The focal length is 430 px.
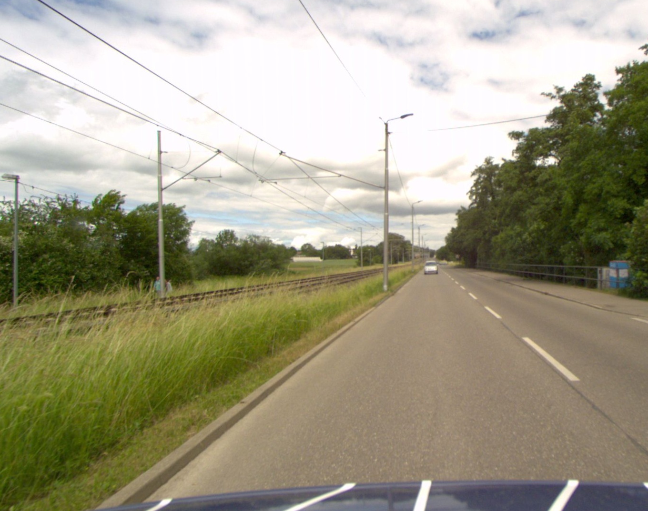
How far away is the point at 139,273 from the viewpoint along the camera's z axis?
3382 cm

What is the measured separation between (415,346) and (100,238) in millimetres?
27373

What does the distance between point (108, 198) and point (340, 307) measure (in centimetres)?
2596

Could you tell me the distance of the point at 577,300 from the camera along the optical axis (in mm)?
15238

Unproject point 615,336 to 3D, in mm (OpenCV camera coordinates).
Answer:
(6295, 1743, 8110)

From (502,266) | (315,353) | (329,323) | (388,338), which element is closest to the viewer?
(315,353)

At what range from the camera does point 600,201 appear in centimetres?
2109

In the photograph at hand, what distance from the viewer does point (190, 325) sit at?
6655 mm

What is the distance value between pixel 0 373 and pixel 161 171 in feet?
70.7

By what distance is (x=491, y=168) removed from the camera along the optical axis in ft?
184

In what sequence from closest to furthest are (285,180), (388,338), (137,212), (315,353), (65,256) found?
(315,353) < (388,338) < (285,180) < (65,256) < (137,212)

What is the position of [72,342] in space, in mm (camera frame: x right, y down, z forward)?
(-2423, 899, 5150)

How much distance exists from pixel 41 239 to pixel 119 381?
26.3 m

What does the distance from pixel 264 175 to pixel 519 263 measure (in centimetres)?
2713

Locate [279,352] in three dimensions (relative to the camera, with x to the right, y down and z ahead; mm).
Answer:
(-652, 1695, 7952)

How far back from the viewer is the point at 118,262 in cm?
3219

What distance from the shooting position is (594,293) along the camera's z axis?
57.1 feet

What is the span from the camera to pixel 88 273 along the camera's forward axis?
97.5ft

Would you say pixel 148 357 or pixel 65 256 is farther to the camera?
pixel 65 256

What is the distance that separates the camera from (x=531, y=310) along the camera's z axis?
42.1 ft

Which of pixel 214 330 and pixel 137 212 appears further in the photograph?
pixel 137 212

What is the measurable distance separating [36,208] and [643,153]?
32891 millimetres
